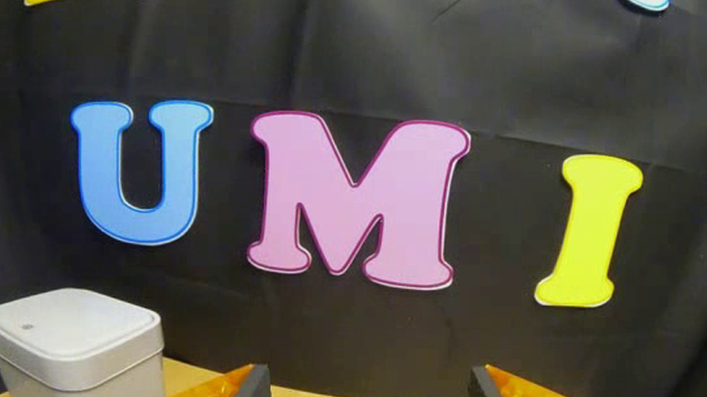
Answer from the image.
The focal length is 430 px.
How far into the scene is the white bin located at (77,359), counting from the camera in centimeters?
=> approximately 36.8cm
So how far away from us is the point at (671,327) in this picture in centimeters?
=> approximately 65.7cm
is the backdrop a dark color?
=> Yes, it's black.
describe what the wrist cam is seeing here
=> Big colorful cutout letters U, M and I on a backdrop, with a white lidded container at the lower left and orange gripper tips at the bottom edge.
Can you measure the point at (408,59) to the white bin located at (77,359) in centimeters?
=> approximately 70.8cm
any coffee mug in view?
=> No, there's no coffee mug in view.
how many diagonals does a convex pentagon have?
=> A convex pentagon has five diagonals.
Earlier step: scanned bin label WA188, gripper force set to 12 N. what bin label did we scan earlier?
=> WA188
